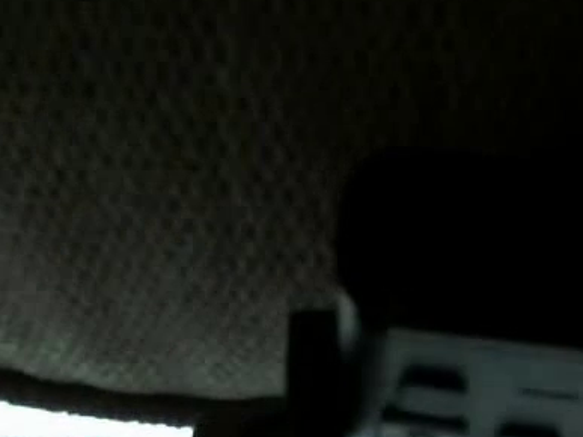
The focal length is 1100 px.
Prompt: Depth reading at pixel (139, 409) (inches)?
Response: about 9.0 inches

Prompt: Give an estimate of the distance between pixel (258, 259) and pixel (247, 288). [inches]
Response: about 0.3 inches

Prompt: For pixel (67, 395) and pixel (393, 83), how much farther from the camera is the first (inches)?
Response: about 3.2 inches

